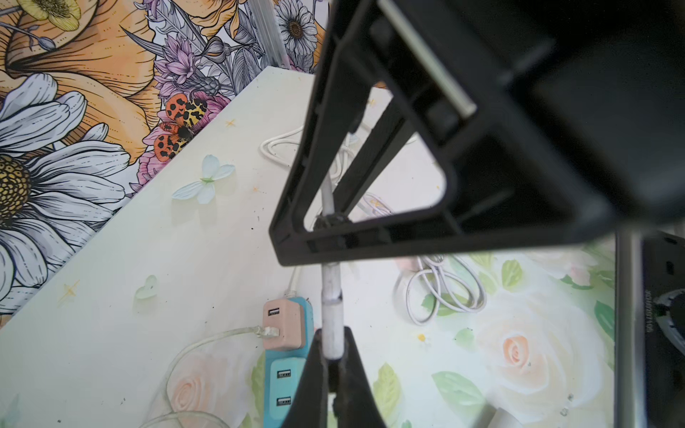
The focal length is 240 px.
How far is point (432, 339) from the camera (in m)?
0.273
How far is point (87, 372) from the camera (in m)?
0.310
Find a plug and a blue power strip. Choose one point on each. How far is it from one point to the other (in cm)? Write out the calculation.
Plug: pixel (284, 314), depth ≈ 23.3 cm
Blue power strip: pixel (284, 364), depth ≈ 21.5 cm
Offset across the image ≈ 3.5 cm
Depth offset = 23.3 - 21.5 = 1.8 cm
Straight-line distance = sqrt(offset across the image^2 + depth offset^2) = sqrt(3.5^2 + 1.8^2) = 3.9 cm
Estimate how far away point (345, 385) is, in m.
0.068
